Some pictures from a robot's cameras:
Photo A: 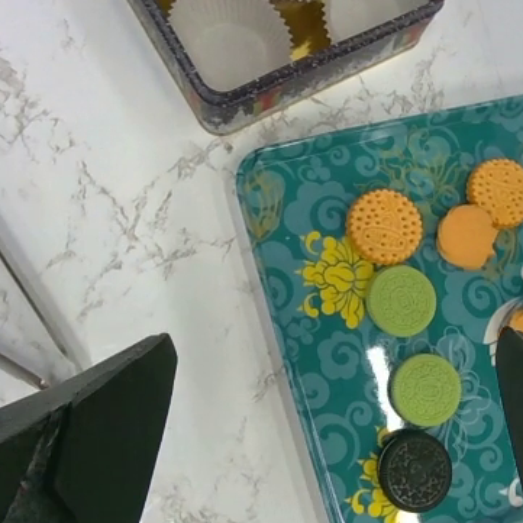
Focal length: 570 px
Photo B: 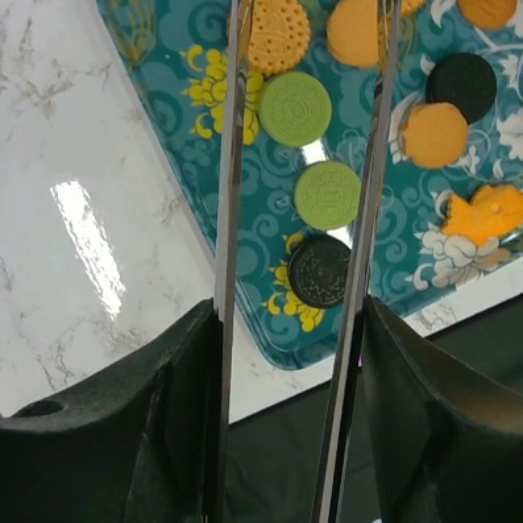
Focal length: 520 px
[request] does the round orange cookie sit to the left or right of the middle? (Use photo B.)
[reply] Right.
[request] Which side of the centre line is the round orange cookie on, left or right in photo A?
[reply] Right.
